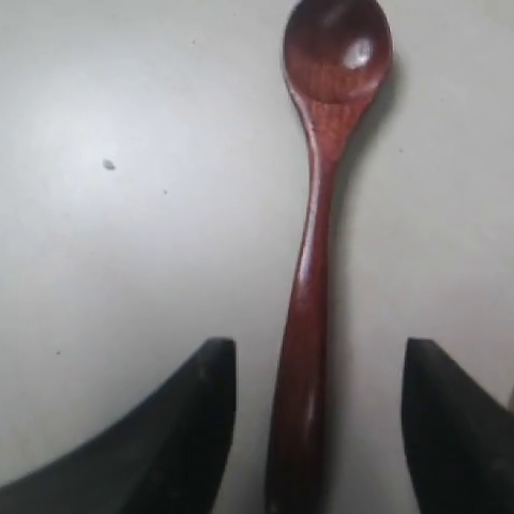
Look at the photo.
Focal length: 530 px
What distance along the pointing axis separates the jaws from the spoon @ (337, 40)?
9.8 cm
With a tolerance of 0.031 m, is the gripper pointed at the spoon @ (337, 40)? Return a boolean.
False
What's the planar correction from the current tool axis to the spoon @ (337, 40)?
0.6 cm to the right, 7.1 cm up
